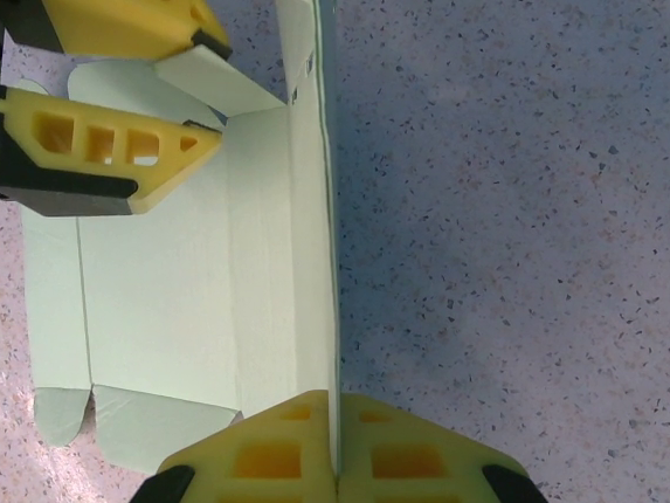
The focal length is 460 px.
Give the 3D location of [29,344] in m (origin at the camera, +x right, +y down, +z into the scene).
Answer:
(-0.182, 0.055, 0.269)

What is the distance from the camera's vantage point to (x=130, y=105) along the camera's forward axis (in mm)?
252

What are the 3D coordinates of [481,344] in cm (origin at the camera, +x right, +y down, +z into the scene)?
(7.2, 4.6, 22.8)

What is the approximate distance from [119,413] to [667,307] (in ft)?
0.947

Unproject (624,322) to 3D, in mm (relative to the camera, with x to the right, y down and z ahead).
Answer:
(137, 33, 217)

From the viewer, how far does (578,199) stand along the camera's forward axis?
21.9 cm

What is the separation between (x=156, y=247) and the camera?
24.8 cm

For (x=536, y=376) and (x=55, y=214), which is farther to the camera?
(x=536, y=376)

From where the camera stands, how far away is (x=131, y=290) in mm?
252

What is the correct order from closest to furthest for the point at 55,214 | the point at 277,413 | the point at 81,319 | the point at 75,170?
the point at 277,413
the point at 75,170
the point at 55,214
the point at 81,319

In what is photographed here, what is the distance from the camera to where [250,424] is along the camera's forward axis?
0.076m

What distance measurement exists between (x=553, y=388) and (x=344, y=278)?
0.378 feet

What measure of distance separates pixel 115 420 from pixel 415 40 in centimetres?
26.4

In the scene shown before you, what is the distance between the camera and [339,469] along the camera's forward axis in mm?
63

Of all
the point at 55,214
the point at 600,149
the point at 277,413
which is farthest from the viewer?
the point at 600,149

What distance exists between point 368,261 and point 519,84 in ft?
0.374

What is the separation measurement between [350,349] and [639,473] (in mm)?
148

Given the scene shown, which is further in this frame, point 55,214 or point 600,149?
point 600,149

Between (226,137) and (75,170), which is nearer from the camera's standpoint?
(75,170)

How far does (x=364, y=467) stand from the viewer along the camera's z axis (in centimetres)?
6.3

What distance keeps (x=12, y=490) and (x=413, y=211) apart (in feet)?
0.945

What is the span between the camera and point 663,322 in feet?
0.702

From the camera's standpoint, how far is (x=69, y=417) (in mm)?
265
